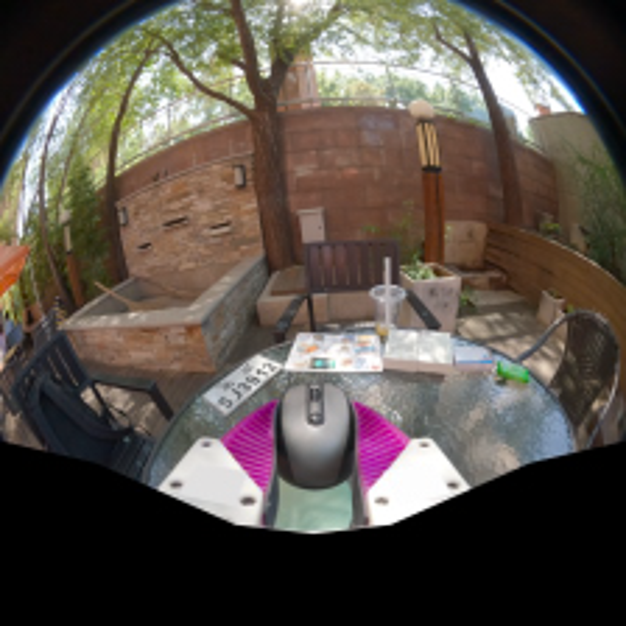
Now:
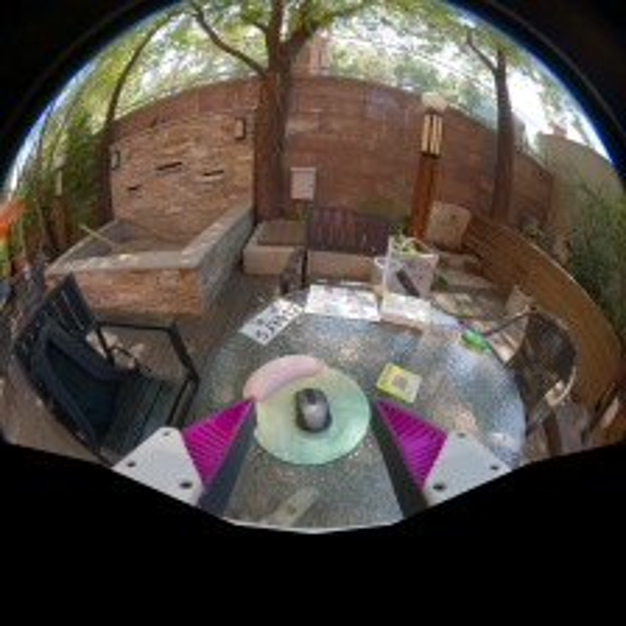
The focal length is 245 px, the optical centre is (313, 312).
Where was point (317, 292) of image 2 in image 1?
[304, 341]
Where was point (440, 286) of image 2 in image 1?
[468, 310]
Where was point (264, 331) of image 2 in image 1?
[228, 397]
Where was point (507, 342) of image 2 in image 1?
[546, 356]
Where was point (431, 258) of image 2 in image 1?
[453, 281]
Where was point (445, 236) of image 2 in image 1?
[465, 255]
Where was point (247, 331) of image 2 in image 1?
[211, 396]
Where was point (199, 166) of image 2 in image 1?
[206, 219]
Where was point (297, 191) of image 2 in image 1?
[307, 235]
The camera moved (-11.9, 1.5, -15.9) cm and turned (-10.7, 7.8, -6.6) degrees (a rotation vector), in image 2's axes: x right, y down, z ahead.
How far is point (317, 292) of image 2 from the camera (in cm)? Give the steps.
Same point in image 1: (304, 341)
Lens distortion: small
With the camera's turn undone = (304, 341) rotated by (10.7, -7.8, 6.6) degrees = (270, 292)
Shift in x = 270 − 317 = -47 px
Pixels from centre = 270 − 313 = -43 px
Depth = (focal length × move right − pixels from centre × move ahead) / shift = (245 × (-11.9) − (-43) × (-15.9)) / (-47) = (-2915.5 − 683.7) / (-47) = -3599.2 / (-47) = 76.6 cm
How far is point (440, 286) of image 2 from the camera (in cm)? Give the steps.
Same point in image 1: (468, 310)
Lens distortion: too large to triangulate
Depth by eye ≈ 252.1 cm
